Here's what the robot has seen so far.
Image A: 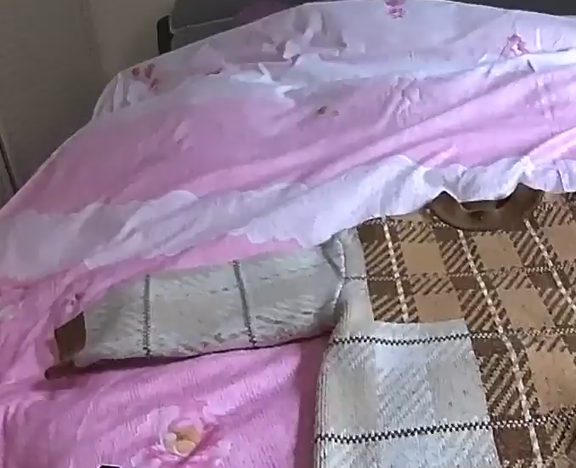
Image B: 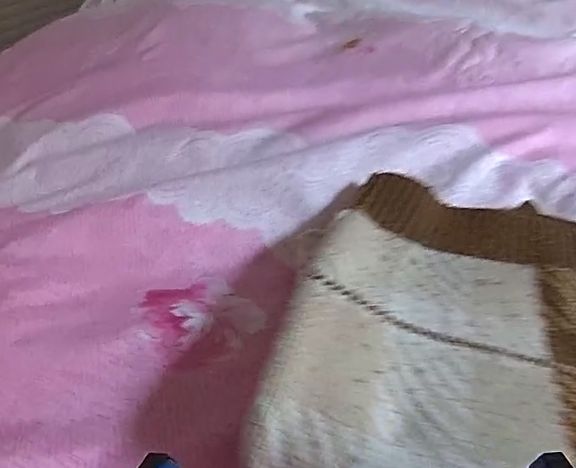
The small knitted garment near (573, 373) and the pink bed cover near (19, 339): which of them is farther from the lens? the pink bed cover
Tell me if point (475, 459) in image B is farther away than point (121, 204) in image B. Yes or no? no
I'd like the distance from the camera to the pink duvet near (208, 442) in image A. 0.361 m
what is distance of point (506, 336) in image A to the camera 0.396 m
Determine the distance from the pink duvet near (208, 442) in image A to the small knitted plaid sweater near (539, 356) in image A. 0.263 m
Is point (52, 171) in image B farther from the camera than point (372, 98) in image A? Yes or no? no
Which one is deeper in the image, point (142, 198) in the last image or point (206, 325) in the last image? point (142, 198) in the last image
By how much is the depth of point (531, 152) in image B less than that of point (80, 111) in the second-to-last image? 1.868 m
